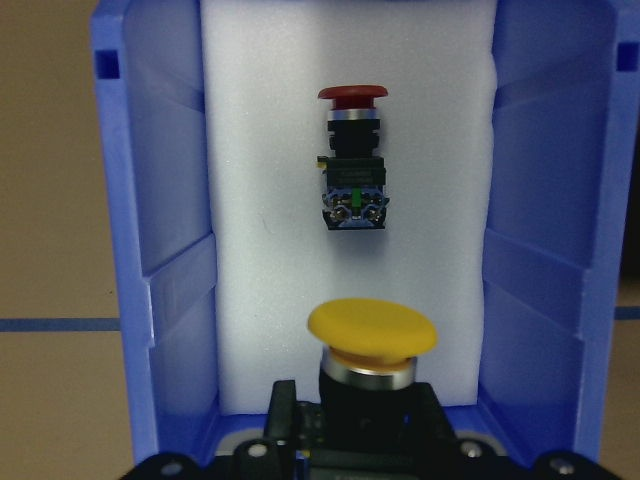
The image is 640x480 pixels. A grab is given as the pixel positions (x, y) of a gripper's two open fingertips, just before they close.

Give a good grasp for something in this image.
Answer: [[298, 161], [398, 158]]

